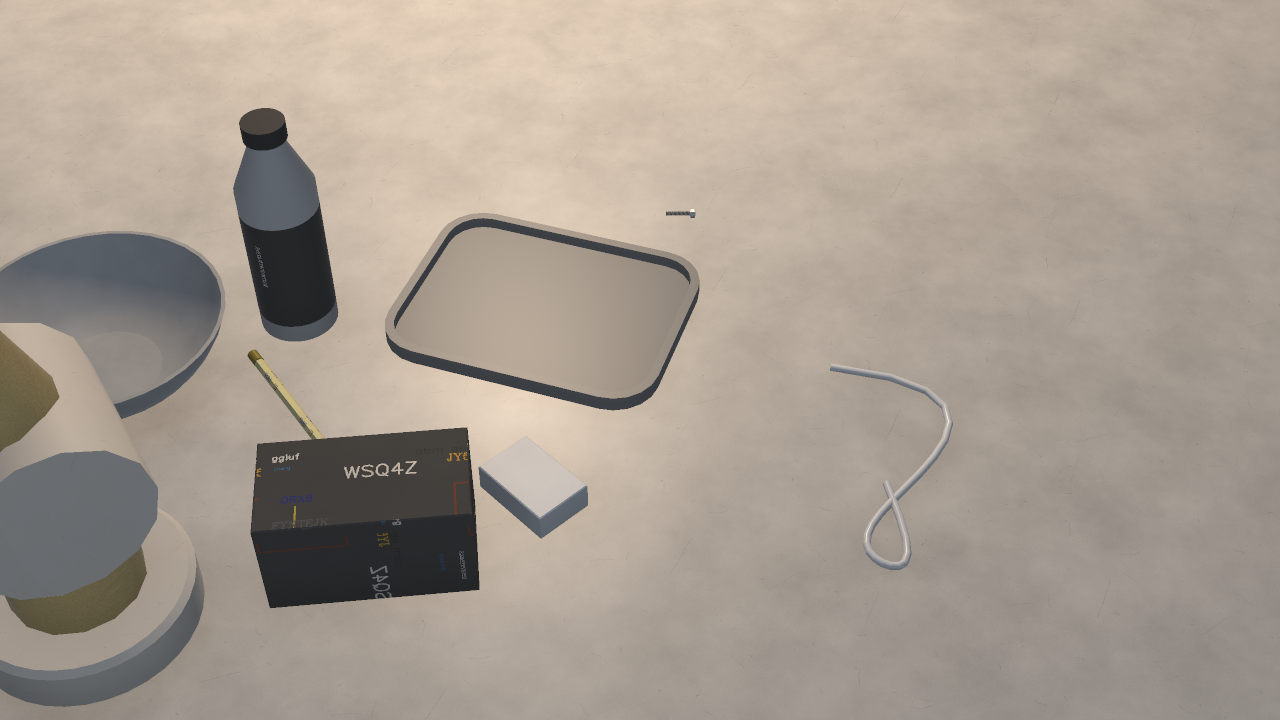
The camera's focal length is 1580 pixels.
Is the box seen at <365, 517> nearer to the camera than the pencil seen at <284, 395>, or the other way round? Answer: box
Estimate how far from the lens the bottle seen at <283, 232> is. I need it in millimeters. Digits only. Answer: 1083
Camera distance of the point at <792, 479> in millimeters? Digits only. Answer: 1063
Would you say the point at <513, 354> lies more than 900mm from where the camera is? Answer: yes
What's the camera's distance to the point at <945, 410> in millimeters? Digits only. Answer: 1103
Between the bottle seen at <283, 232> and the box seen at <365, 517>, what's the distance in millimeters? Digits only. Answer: 244
